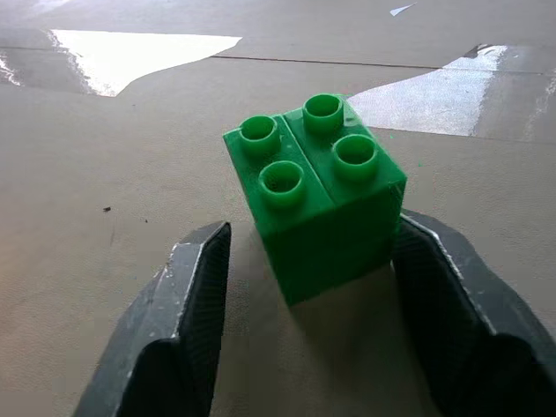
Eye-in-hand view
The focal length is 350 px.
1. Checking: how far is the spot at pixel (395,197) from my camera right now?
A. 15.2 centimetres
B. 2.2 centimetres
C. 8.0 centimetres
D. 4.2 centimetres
C.
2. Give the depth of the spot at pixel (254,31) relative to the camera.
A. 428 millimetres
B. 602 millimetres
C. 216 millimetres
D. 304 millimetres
C.
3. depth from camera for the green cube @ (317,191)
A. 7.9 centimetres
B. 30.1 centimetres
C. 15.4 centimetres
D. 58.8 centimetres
A.
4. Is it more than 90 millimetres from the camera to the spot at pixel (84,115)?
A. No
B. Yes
B.
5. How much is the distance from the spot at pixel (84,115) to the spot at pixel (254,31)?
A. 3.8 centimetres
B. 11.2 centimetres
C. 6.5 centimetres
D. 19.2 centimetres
B.
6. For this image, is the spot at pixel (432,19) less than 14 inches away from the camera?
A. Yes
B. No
A.
